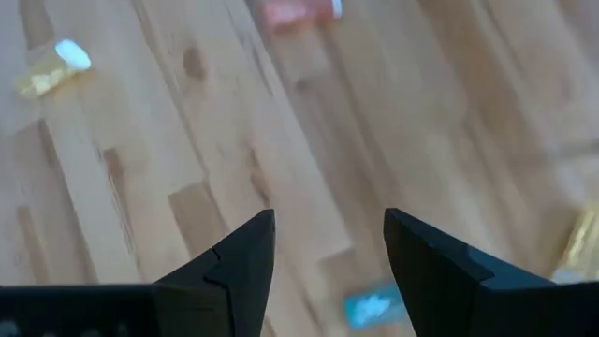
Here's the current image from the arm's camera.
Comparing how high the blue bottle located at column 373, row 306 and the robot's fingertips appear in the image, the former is lower.
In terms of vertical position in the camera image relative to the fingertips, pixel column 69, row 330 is further down.
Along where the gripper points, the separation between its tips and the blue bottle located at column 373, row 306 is 0.08 m.
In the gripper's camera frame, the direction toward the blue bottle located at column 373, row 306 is down.
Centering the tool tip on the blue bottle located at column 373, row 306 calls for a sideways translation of 0.04 m to the right.
